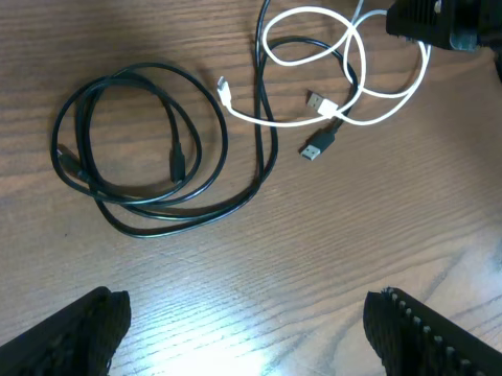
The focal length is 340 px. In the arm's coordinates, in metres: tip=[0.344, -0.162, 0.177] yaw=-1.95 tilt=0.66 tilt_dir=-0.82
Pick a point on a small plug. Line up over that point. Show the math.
Small plug: at (178, 161)
Spot straight below the gripper: (173, 258)
Offset right in the picture ≈ 0.000 m
Offset up in the picture ≈ 0.076 m
Picture right, in the arm's axes = (cos(yaw), sin(yaw)) = (cos(-1.95), sin(-1.95)) = (-0.370, -0.929)
Picture up, in the arm's axes = (-sin(yaw), cos(yaw)) = (0.929, -0.370)
Move = offset right × picture right + offset up × picture up = 0.000 × (-0.370, -0.929) + 0.076 × (0.929, -0.370) = (0.071, -0.028) m
New position = tip + move = (0.344, -0.162) + (0.071, -0.028) = (0.415, -0.190) m
Distance to move = √(0.071² + (-0.028)²) = 0.076 m
Lined up to begin with (within 0.02 m)? 0.076 ≥ 0.02, so no
